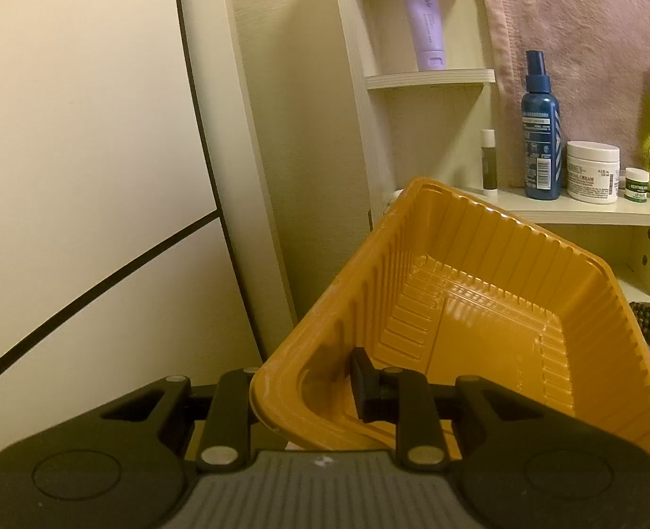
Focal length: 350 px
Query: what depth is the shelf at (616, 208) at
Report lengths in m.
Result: Roughly 0.263m.
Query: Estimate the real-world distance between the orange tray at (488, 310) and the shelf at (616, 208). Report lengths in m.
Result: Estimated: 0.188m.
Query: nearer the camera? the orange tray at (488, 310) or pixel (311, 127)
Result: The orange tray at (488, 310) sits closer.
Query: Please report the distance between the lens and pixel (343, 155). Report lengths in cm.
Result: Approximately 42.7cm.
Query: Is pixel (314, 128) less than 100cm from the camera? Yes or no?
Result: Yes.
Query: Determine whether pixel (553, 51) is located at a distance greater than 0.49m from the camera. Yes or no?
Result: No.
